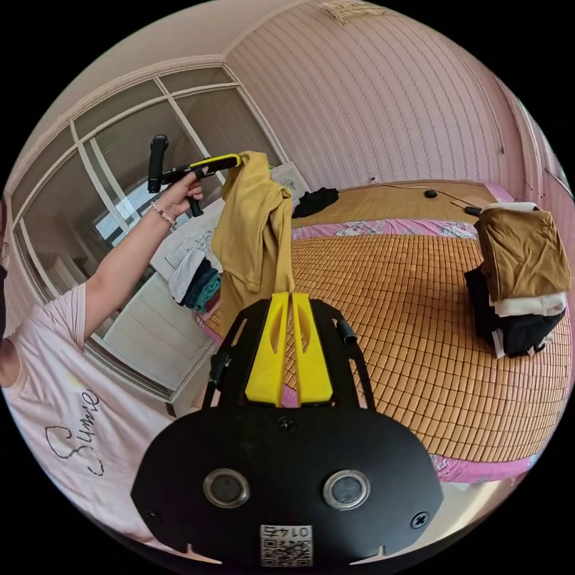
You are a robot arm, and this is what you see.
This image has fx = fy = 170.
What's the depth to point (284, 160)? 150 centimeters
What's the depth to point (423, 192)? 78 centimeters
What's the depth to point (150, 350)? 118 centimeters
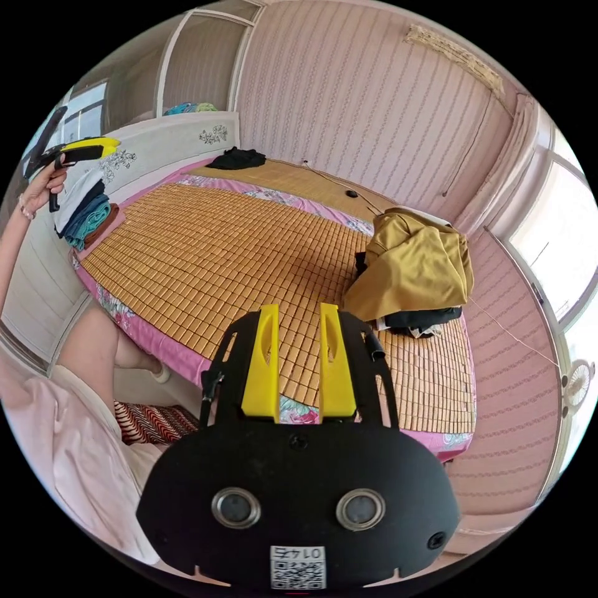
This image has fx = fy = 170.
What's the depth to point (324, 148)? 104 centimeters
